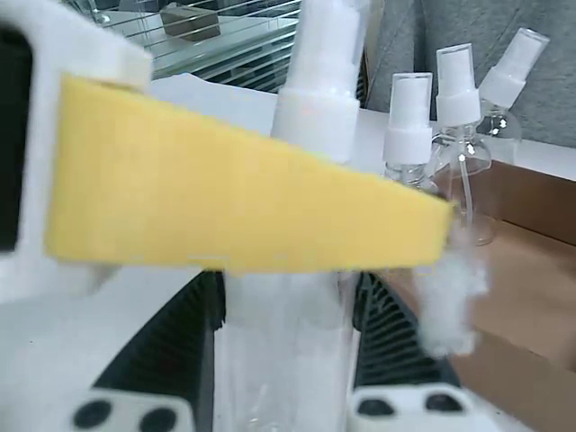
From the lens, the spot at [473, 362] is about 20.6 cm away.
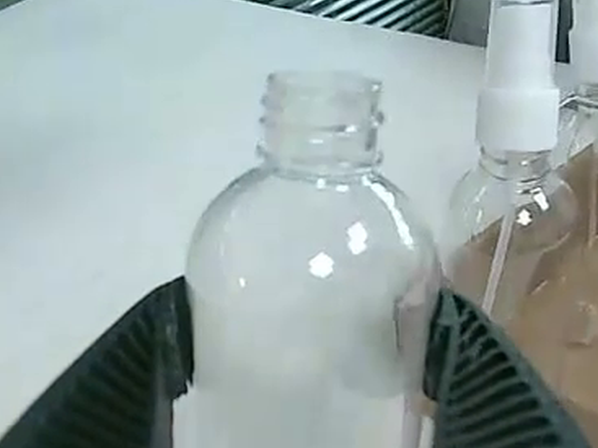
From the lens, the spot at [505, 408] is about 9.8 cm away.
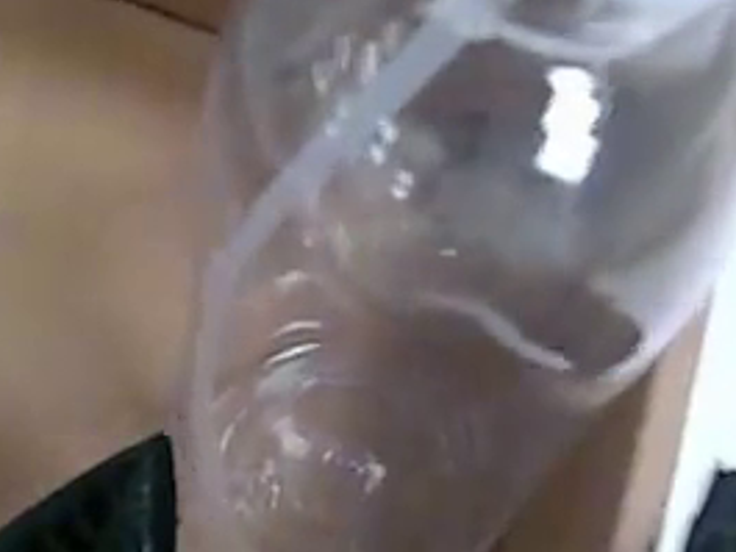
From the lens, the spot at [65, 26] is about 20.8 cm away.
